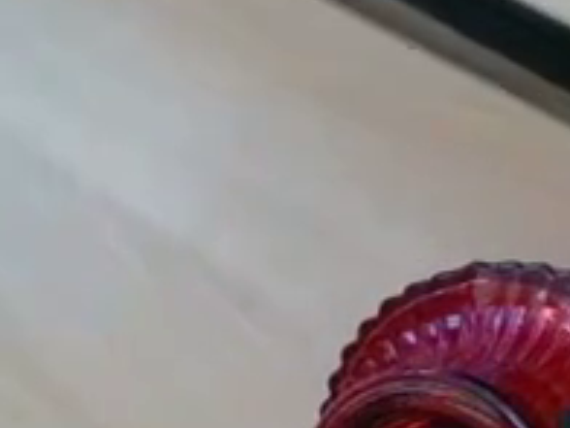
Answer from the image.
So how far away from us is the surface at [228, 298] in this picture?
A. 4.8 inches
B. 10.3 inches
B
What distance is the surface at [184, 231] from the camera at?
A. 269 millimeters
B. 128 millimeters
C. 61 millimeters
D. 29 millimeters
A
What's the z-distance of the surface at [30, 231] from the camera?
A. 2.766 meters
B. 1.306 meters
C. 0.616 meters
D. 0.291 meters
D
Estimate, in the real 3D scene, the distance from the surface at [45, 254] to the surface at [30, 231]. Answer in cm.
0.9 centimeters
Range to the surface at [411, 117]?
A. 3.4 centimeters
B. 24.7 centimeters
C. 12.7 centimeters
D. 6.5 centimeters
B
